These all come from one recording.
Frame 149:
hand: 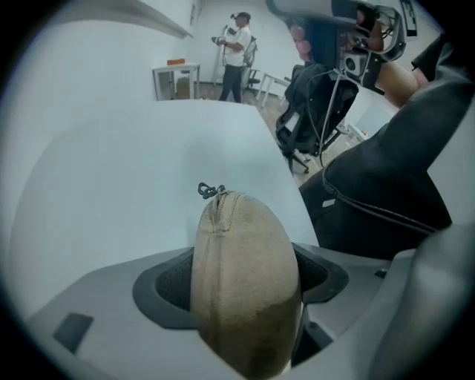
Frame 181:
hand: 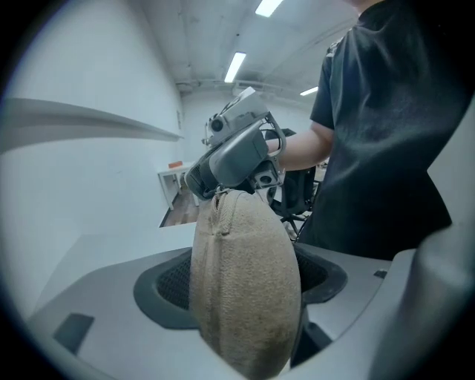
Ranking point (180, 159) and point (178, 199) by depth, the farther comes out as point (180, 159).
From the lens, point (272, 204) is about 1166 mm away.
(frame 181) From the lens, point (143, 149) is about 1288 mm away.
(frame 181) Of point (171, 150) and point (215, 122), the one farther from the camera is point (171, 150).
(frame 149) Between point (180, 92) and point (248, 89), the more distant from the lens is point (248, 89).
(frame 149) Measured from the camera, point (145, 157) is 167 mm away.
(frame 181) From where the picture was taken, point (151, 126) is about 1298 mm away.
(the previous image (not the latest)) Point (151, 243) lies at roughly 113 mm from the camera.
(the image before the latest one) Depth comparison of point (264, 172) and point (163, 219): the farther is point (264, 172).
